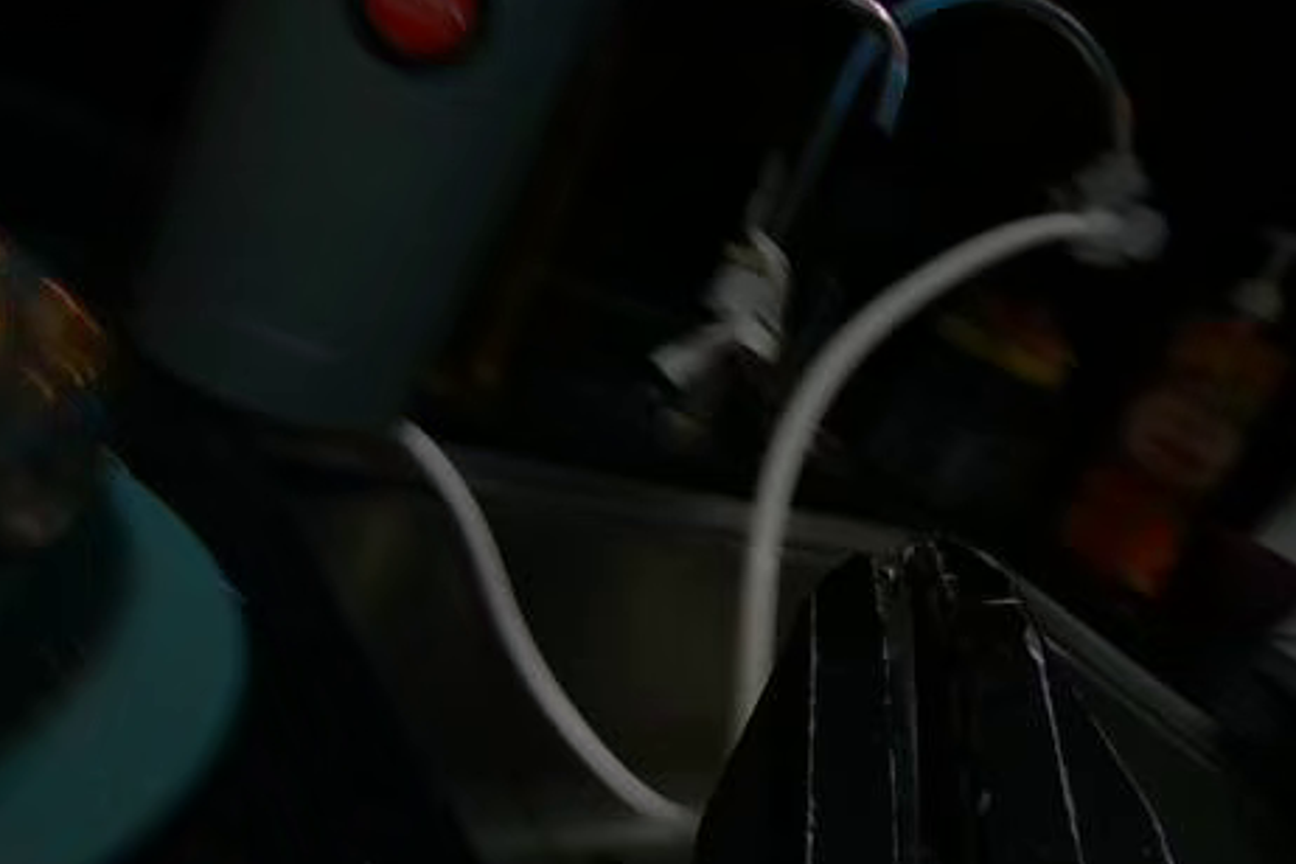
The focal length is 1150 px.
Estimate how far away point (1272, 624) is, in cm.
84.1
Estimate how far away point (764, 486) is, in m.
0.524
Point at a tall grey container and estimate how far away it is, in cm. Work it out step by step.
Pixel: (349, 164)
Opposite edges: (218, 36), (537, 135)
Apparent size = √((537 - 218)² + (135 - 36)²) = 334 px
Physical size ≈ 11.7 cm
Distance from the camera = focal length · physical size / apparent size = 1150 · 11.7 / 334 = 40.3 cm
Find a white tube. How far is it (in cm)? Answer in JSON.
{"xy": [444, 478], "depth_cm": 48.5}
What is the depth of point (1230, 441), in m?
0.847
